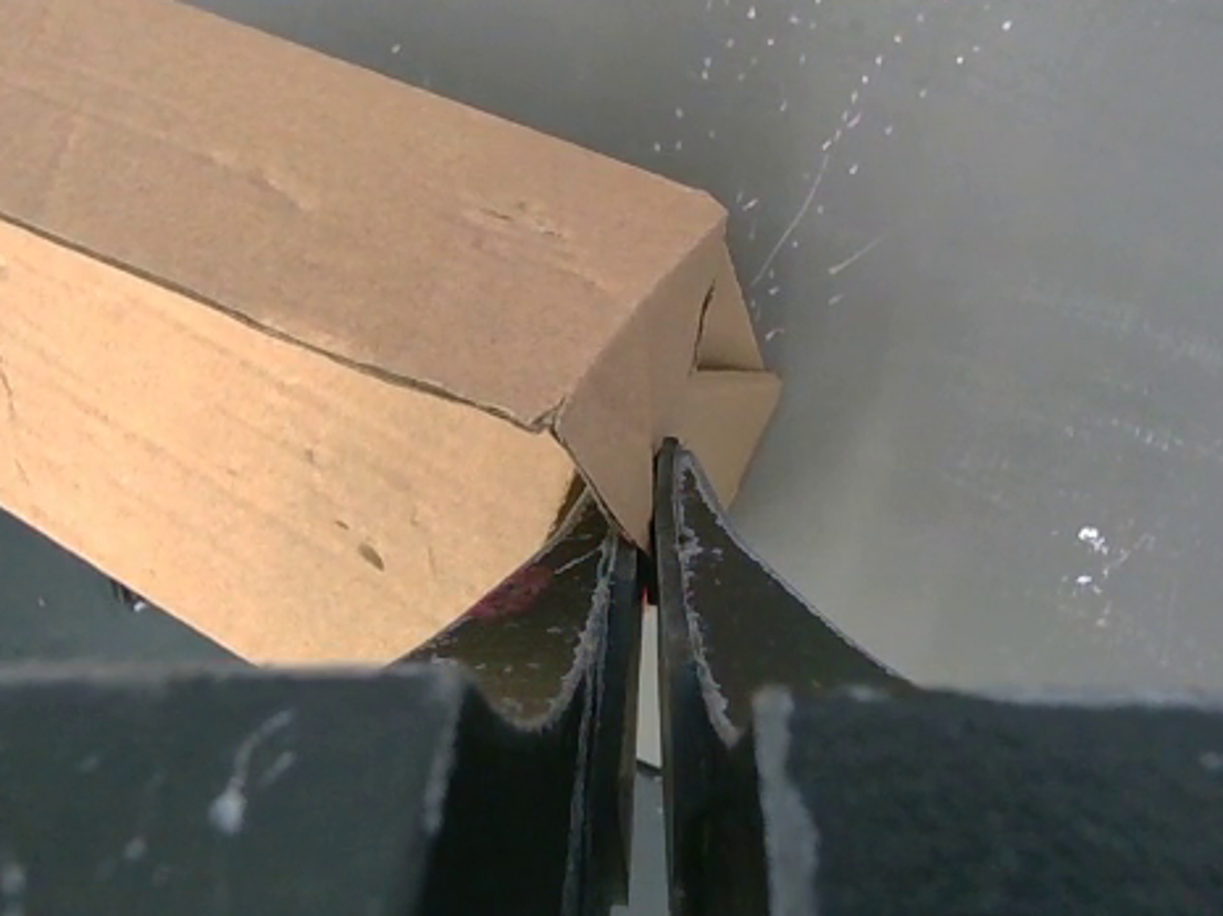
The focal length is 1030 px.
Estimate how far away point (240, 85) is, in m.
0.142
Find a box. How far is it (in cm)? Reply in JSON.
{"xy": [180, 217], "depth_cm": 12.3}
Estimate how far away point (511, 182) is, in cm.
13.5
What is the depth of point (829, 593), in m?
0.315
